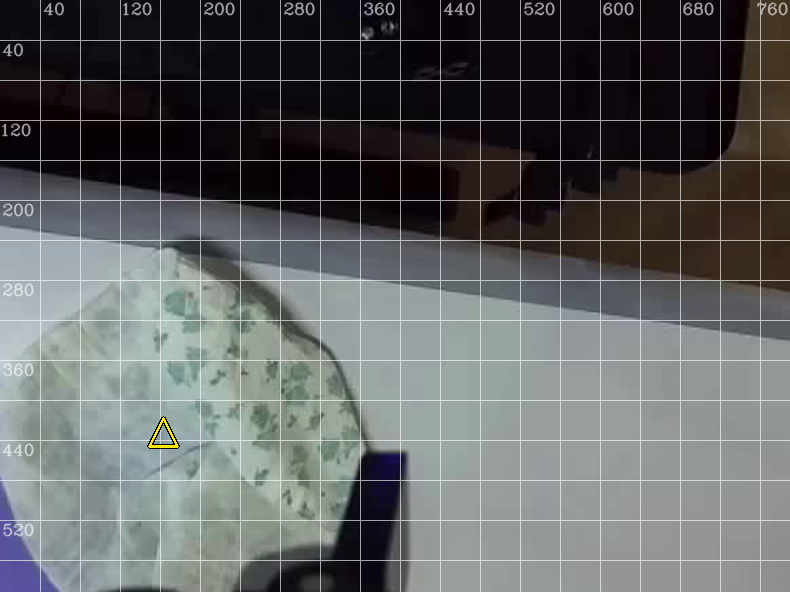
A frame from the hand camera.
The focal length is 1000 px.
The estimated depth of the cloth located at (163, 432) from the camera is 0.58 m.
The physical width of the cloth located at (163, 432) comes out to 0.20 m.
